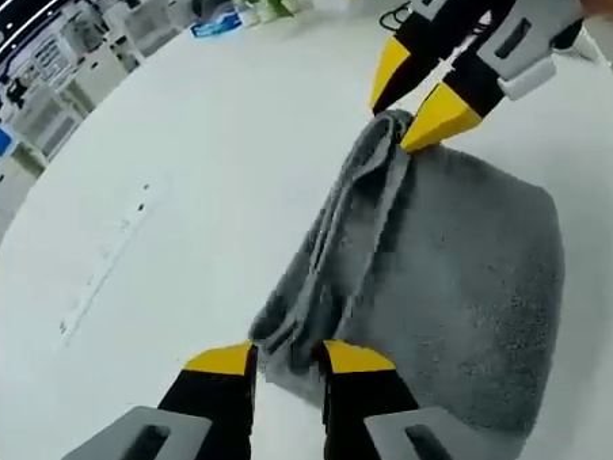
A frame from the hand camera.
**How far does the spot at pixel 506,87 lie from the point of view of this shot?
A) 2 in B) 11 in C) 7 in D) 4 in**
D

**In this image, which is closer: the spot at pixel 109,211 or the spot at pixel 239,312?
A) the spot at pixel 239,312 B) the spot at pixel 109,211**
A

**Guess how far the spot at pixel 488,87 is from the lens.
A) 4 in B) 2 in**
A

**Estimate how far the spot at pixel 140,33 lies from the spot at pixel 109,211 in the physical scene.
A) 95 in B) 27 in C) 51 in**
A

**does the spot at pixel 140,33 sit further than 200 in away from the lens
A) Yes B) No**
B

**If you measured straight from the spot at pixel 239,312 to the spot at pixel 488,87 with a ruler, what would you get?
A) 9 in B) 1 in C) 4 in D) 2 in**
A

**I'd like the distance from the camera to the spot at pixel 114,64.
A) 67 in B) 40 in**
A

